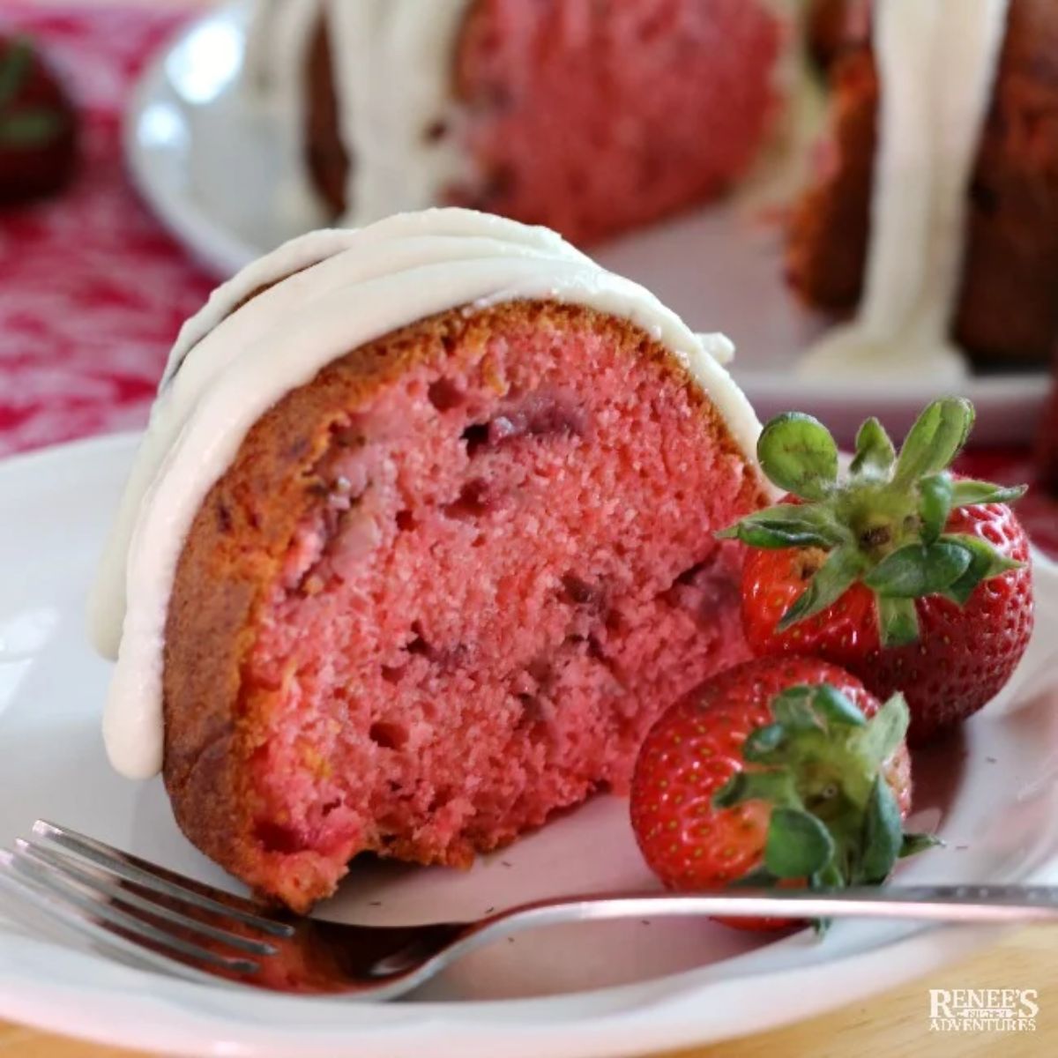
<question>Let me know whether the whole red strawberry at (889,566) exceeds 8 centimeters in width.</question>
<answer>No.</answer>
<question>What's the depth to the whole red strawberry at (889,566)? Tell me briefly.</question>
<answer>33.6 centimeters.</answer>
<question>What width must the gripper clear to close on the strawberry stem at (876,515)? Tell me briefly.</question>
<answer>Best guess: 3.5 centimeters.</answer>
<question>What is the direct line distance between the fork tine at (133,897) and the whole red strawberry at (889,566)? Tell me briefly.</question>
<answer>They're about 10.3 centimeters apart.</answer>
